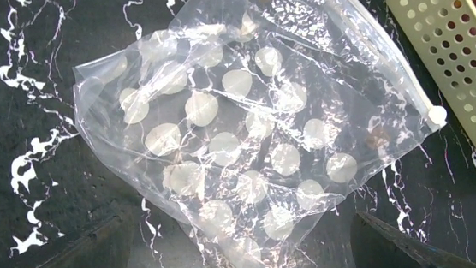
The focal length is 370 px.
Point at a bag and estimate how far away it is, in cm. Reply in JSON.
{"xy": [246, 114], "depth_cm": 33.3}
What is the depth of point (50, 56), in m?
0.28
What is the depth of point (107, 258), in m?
0.12
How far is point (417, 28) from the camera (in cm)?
38.5
